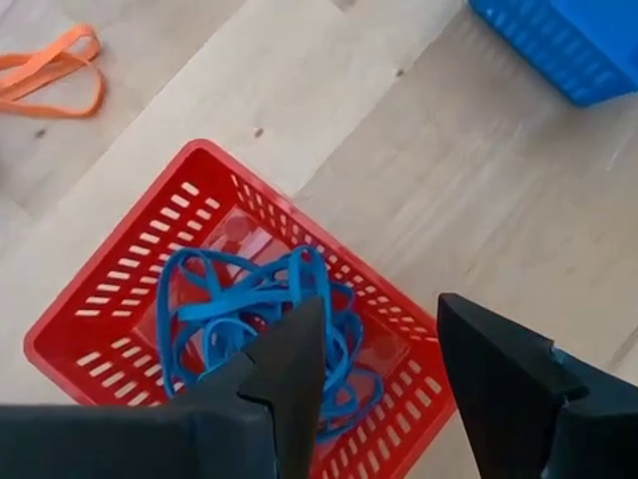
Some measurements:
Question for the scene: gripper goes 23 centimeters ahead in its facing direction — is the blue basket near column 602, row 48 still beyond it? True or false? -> False
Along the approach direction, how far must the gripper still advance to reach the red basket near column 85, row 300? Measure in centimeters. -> Approximately 6.5 centimeters.
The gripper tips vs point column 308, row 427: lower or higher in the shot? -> Higher.
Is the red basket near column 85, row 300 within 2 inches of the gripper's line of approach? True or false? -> False
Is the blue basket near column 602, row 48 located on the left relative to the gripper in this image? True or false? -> False
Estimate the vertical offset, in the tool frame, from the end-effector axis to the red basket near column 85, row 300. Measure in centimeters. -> Down by 2.9 centimeters.
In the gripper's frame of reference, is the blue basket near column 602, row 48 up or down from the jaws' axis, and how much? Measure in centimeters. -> Up by 7.2 centimeters.
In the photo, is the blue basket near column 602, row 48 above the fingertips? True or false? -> True.
